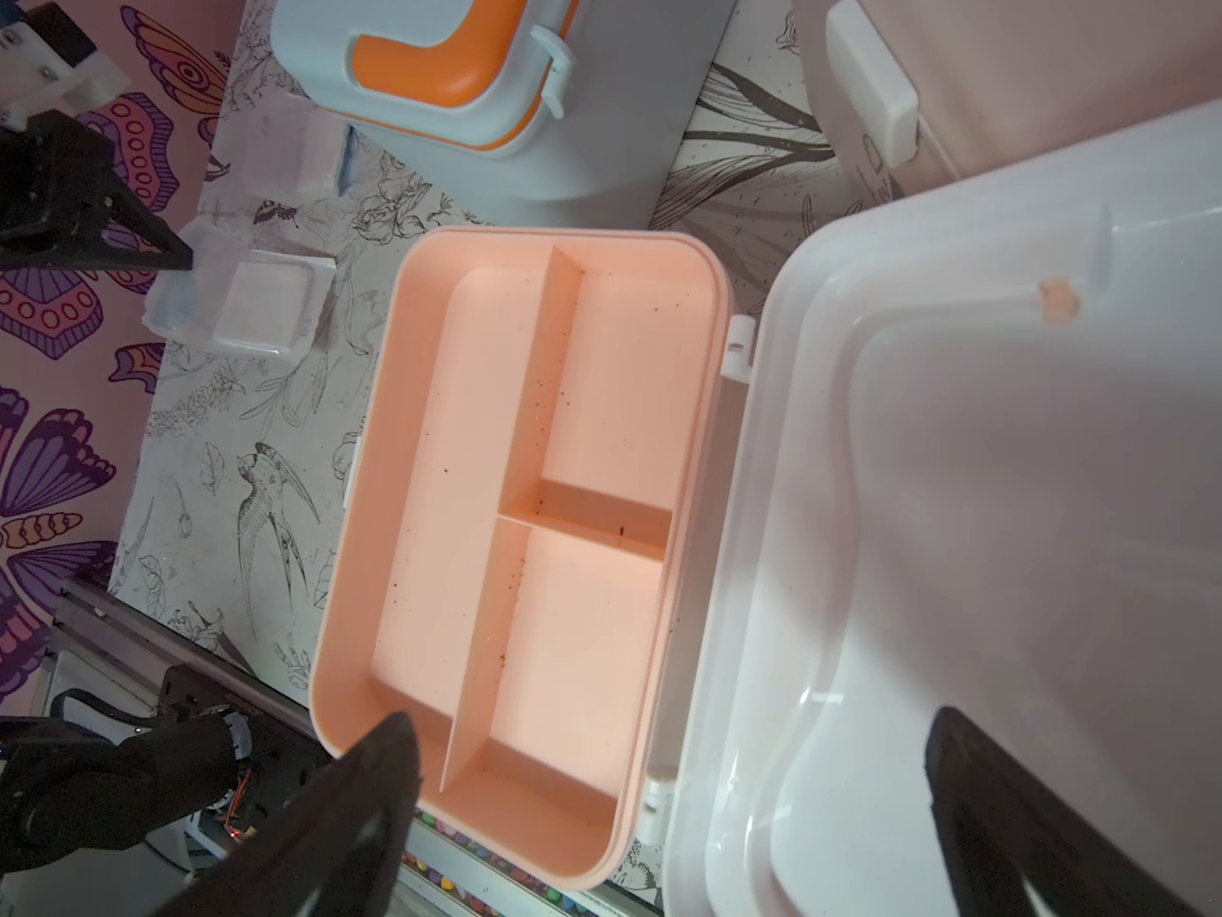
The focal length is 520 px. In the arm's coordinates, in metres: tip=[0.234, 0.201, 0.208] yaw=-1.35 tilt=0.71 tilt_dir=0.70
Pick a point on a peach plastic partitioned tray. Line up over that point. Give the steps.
Peach plastic partitioned tray: pixel (496, 625)
Where the gripper would land: (763, 652)
Error right in the picture: about -0.110 m
Error up in the picture: about 0.001 m
Picture right, in the arm's axes = (cos(yaw), sin(yaw)) = (cos(-1.35), sin(-1.35)) = (0.219, -0.976)
Picture up, in the arm's axes = (-sin(yaw), cos(yaw)) = (0.976, 0.219)
Move = error right * picture right + error up * picture up = -0.110 * (0.219, -0.976) + 0.001 * (0.976, 0.219) = (-0.023, 0.108) m
Target = tip + move = (0.234, 0.201) + (-0.023, 0.108) = (0.211, 0.309) m
Distance to move = sqrt((-0.023)^2 + 0.108^2) = 0.110 m
Lined up before moving (within 0.02 m)? 0.110 >= 0.02, so no
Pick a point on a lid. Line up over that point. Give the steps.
Lid: pixel (425, 68)
Where the gripper would land: (763, 652)
Error right in the picture: about -0.126 m
Error up in the picture: about 0.212 m
Picture right, in the arm's axes = (cos(yaw), sin(yaw)) = (cos(-1.35), sin(-1.35)) = (0.219, -0.976)
Picture up, in the arm's axes = (-sin(yaw), cos(yaw)) = (0.976, 0.219)
Move = error right * picture right + error up * picture up = -0.126 * (0.219, -0.976) + 0.212 * (0.976, 0.219) = (0.179, 0.169) m
Target = tip + move = (0.234, 0.201) + (0.179, 0.169) = (0.413, 0.370) m
Distance to move = sqrt(0.179^2 + 0.169^2) = 0.246 m
Lined up before moving (within 0.02 m)? 0.246 >= 0.02, so no
